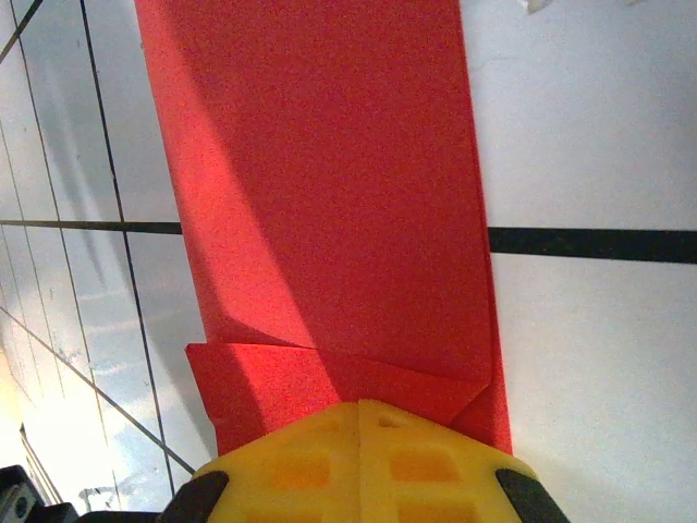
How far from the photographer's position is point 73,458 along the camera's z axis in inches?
14.30

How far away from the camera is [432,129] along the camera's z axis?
0.220ft

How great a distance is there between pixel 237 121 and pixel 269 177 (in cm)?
1.6

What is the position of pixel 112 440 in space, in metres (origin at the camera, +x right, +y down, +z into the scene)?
(-0.143, 0.106, 0.258)

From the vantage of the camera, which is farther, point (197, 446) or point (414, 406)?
point (197, 446)

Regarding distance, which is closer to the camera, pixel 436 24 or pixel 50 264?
pixel 436 24

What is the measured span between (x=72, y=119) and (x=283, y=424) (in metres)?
0.169

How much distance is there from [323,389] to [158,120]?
95mm

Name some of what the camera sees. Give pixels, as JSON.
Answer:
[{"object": "long red band", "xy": [327, 163]}]

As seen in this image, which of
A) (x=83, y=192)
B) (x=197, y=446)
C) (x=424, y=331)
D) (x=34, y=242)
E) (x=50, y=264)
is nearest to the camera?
(x=424, y=331)

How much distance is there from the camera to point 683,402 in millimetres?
53

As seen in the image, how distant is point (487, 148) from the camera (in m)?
0.064

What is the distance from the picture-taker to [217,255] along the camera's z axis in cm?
12.0

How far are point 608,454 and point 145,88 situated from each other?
0.151 metres

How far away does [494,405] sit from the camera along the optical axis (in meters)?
0.070

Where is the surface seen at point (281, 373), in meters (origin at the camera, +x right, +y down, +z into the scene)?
(-0.017, 0.027, 0.109)

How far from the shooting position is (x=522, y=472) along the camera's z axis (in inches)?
2.43

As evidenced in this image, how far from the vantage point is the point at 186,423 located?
16.9 cm
